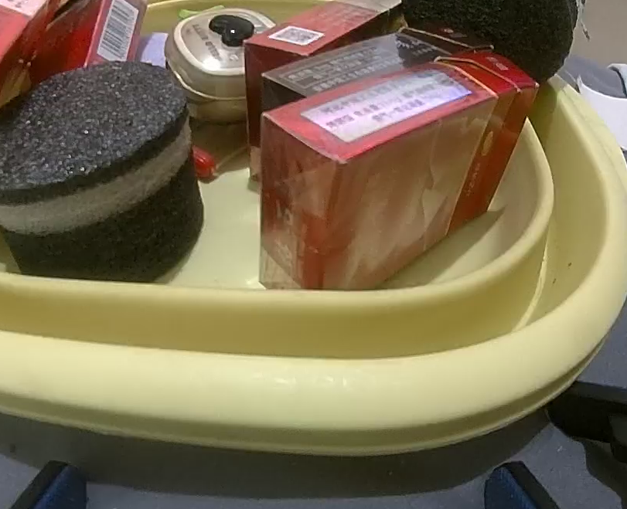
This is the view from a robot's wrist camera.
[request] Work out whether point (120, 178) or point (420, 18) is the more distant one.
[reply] Point (420, 18).
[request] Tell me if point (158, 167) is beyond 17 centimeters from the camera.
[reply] No.
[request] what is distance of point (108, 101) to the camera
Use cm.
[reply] 12.5 centimeters.
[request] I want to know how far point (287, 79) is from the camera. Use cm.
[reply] 11.8 centimeters.
